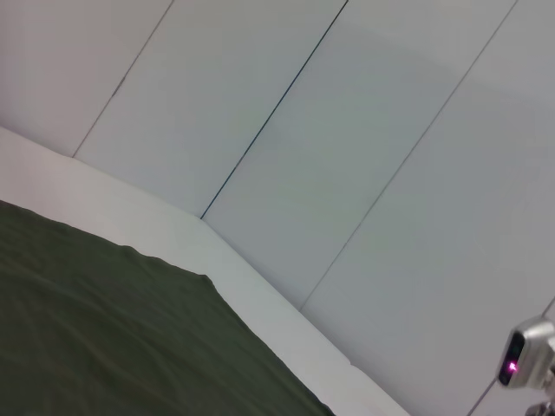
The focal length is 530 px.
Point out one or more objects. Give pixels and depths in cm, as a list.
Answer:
- grey panelled wall [347, 173]: 115.5 cm

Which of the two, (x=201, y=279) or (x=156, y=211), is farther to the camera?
(x=156, y=211)

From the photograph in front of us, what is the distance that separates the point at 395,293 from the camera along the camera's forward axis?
40.51 inches

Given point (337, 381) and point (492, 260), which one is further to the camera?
point (492, 260)

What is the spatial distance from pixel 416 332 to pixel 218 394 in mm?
573

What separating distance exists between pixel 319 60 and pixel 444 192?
45.4 centimetres

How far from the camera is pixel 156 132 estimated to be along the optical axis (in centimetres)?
116.1

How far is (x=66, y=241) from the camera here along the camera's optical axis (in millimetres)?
623

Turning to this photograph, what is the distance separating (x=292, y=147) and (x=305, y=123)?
2.53 inches

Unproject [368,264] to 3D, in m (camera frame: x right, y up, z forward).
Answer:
(0.196, -0.108, 1.077)

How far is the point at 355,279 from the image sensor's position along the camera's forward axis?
1084 millimetres

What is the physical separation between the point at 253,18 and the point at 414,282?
26.02 inches

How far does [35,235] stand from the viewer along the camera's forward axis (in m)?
0.584

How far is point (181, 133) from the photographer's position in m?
1.199

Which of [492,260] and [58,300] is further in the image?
[492,260]

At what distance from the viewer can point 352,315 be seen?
1064mm

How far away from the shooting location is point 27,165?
823 mm

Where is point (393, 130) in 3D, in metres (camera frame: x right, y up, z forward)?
(0.256, 0.172, 1.118)
